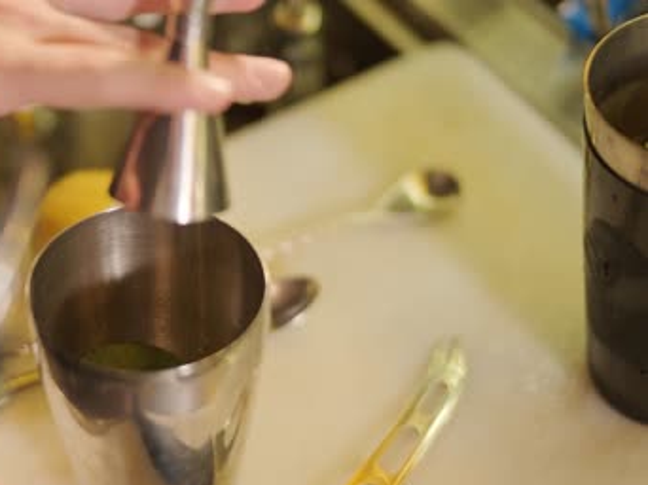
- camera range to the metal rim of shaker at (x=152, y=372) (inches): 25
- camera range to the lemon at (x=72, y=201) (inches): 31
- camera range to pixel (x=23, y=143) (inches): 40
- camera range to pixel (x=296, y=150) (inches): 35
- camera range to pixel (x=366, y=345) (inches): 31
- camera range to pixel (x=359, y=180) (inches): 34
